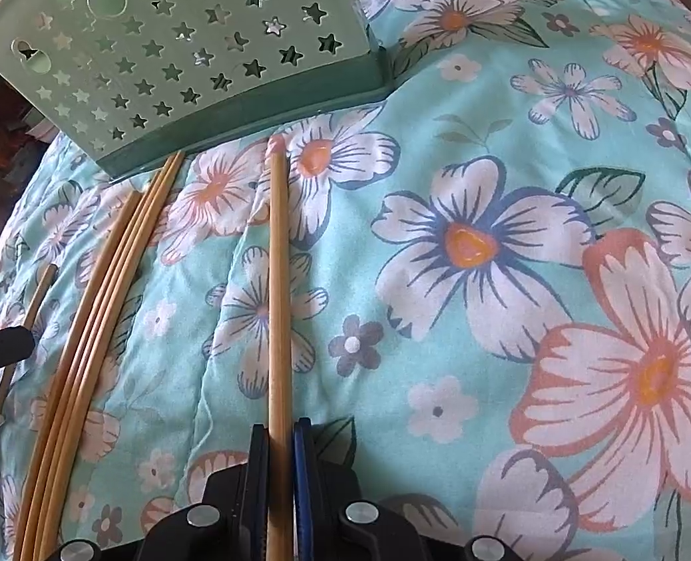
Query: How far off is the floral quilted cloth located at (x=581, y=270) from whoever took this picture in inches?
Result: ~3.9 inches.
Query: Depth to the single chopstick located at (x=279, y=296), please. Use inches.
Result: ~5.2 inches.
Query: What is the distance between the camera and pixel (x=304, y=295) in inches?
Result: ~5.2 inches.
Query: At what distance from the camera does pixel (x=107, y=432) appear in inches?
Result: ~5.3 inches.
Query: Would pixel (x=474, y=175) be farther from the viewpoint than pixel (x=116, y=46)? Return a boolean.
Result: False
